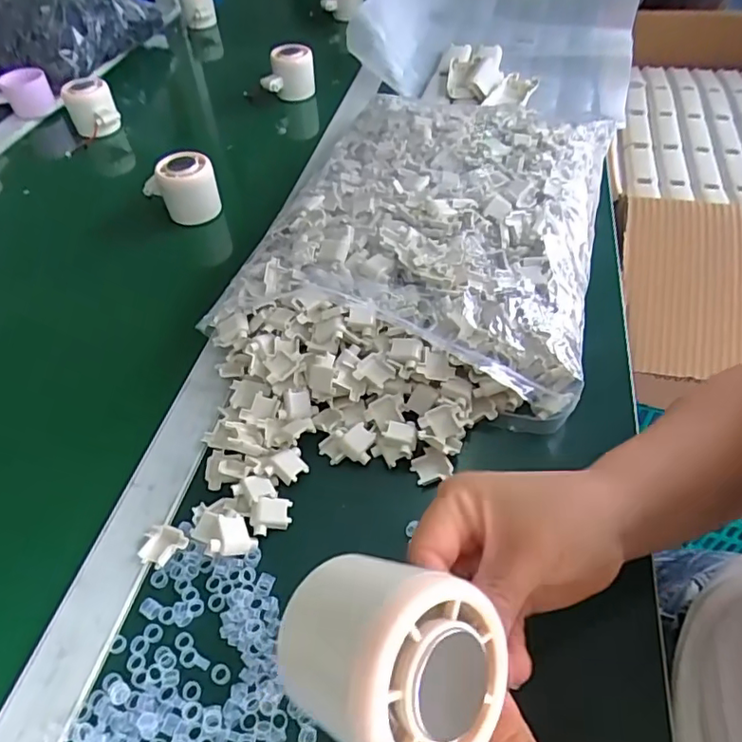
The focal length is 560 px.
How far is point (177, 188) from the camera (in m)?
0.557
